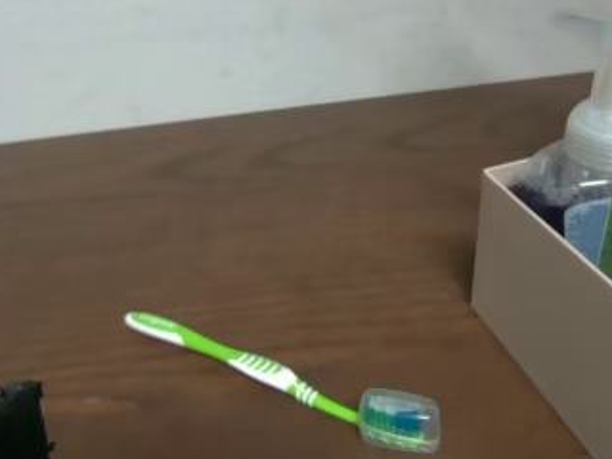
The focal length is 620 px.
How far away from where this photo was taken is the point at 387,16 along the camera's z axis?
589 millimetres

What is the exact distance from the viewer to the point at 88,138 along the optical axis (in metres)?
0.597

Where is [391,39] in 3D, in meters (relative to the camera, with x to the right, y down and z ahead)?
(0.085, -0.188, 0.602)

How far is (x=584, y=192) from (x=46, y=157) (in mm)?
466

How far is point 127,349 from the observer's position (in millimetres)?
358

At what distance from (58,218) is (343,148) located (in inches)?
9.43

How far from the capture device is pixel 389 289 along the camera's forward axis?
1.256ft

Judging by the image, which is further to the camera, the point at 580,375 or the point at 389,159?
the point at 389,159

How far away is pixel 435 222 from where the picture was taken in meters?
0.439

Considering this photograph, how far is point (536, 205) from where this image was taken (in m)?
0.286

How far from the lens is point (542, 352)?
29.0 centimetres

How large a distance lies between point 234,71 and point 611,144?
407 millimetres

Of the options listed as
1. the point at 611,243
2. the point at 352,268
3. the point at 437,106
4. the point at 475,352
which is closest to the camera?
the point at 611,243

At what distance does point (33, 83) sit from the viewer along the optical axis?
57.5 centimetres

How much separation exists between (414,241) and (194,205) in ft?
0.566

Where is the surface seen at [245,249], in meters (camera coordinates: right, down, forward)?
(-0.040, 0.013, 0.428)

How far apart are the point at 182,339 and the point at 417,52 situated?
1.315 ft

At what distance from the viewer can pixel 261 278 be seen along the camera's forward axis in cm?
40.1

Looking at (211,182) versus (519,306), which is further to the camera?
(211,182)

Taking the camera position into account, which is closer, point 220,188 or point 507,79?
point 220,188

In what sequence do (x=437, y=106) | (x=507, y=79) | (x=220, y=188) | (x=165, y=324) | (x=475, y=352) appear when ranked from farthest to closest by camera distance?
(x=507, y=79)
(x=437, y=106)
(x=220, y=188)
(x=165, y=324)
(x=475, y=352)

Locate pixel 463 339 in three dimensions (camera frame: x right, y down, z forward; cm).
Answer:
(8.7, 6.0, 34.3)

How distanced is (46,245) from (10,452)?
387mm
